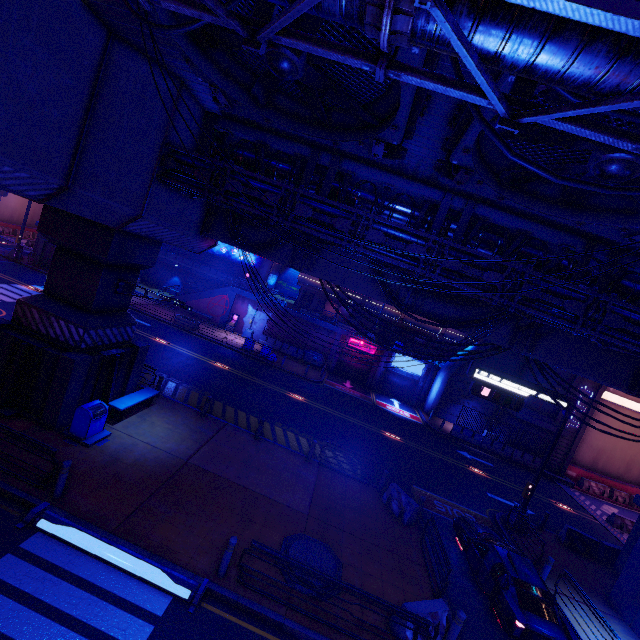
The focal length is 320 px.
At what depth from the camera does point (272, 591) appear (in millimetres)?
8508

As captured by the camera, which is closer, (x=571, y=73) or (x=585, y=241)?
(x=571, y=73)

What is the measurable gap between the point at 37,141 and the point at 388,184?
1037 cm

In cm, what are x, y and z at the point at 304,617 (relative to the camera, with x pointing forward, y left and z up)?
(815, 39, -758)

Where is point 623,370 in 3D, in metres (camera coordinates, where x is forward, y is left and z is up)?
(13.06, -12.39, -2.06)

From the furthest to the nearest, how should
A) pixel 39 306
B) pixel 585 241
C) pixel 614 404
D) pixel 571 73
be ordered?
1. pixel 614 404
2. pixel 39 306
3. pixel 585 241
4. pixel 571 73

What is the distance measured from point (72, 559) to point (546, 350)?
1702cm

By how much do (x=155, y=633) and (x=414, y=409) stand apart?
94.7ft

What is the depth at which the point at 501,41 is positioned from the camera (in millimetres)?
2352

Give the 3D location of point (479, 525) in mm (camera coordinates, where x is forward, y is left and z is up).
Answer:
(13641, -6799, -8760)

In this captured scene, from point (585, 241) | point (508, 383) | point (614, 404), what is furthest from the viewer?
point (614, 404)

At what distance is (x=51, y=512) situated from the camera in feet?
27.5

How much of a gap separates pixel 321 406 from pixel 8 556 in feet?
59.0

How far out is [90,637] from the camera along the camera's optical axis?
6426mm

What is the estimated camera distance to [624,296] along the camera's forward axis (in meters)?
11.8

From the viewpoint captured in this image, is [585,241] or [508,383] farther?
[508,383]

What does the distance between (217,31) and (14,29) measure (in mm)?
5112

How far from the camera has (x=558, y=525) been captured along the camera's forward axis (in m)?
18.9

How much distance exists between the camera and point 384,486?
52.6 feet

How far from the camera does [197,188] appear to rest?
10961mm

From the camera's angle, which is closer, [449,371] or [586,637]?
[586,637]

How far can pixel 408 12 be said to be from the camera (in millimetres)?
2385

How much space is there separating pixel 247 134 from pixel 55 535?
13.5 metres
